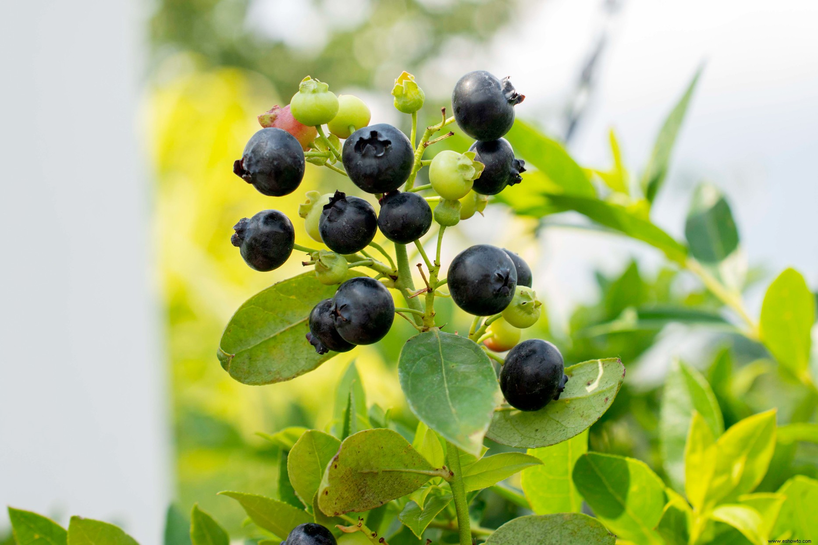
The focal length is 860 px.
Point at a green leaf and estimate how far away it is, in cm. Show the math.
Position in the image: (563, 410)
Opposite edges: (500, 443), (623, 373)
Size in pixels = sqrt((623 - 500)**2 + (443 - 373)**2) = 142 px
Actual size ~ 2.6 cm
Distance = focal length * actual size / size in pixels = 860 * 2.6 / 142 = 15.7 cm
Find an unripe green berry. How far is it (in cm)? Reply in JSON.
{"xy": [313, 103], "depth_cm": 15.9}
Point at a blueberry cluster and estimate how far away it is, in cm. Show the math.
Position in the image: (397, 218)
Opposite edges: (273, 107), (564, 375)
Size in pixels = sqrt((564 - 273)**2 + (375 - 107)**2) = 396 px
Actual size ~ 7.2 cm
Distance = focal length * actual size / size in pixels = 860 * 7.2 / 396 = 15.6 cm
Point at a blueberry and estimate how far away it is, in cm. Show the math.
Position in the image: (272, 162)
Opposite edges: (248, 140), (298, 185)
Size in pixels = sqrt((298 - 248)**2 + (185 - 140)**2) = 67 px
Actual size ~ 1.2 cm
Distance = focal length * actual size / size in pixels = 860 * 1.2 / 67 = 15.4 cm
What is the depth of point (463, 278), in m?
0.150
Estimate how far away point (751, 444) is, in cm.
19.5
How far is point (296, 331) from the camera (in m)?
0.174
